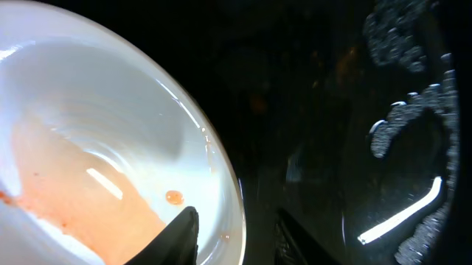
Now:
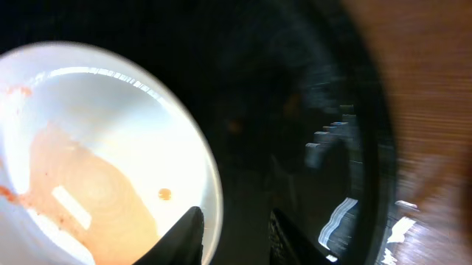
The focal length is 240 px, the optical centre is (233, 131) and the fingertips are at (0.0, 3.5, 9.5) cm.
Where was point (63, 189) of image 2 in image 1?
[58, 191]
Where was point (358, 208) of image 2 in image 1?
[446, 214]
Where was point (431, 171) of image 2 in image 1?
out of view
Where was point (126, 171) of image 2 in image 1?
[124, 169]
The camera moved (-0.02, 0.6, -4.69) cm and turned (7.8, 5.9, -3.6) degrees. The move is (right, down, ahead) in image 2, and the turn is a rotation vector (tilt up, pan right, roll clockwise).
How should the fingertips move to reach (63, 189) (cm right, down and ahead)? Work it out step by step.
Match in image 1: (58, 191)
Lens distortion: small
Without the rotation = (58, 191) rotated by (-7.8, -5.9, 3.6) degrees = (3, 221)
Shift in x = 3 - 63 = -60 px
Pixels from centre = 3 - 233 = -230 px
Depth = (focal length * move right - pixels from centre * move ahead) / shift = (240 * (-0.02) - (-230) * (-4.69)) / (-60) = (-4.8 - 1078.7) / (-60) = -1083.5 / (-60) = 18.1 cm
Right of the camera ≈ -13.1 cm
Down from the camera ≈ 4.4 cm
Offset = (right, down, depth) - fingertips = (-13.1, 4.4, 18.1) - (0.0, 3.5, 9.5) = (-13.1, 0.9, 8.6) cm
Between the fingers? no
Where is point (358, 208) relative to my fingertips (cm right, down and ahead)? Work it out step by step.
Match in image 1: (446, 214)
Lens distortion: small
Without the rotation = (446, 214) rotated by (-7.8, -5.9, 3.6) degrees = (410, 256)
Shift in x = 410 - 358 = 52 px
Pixels from centre = 410 - 233 = 177 px
Depth = (focal length * move right - pixels from centre * move ahead) / shift = (240 * (-0.02) - 177 * (-4.69)) / 52 = (-4.8 - (-830.13)) / 52 = 825.33 / 52 = 15.9 cm
Right of the camera ≈ 8.4 cm
Down from the camera ≈ 5.2 cm
Offset = (right, down, depth) - fingertips = (8.4, 5.2, 15.9) - (0.0, 3.5, 9.5) = (8.4, 1.7, 6.4) cm
Between the fingers? no
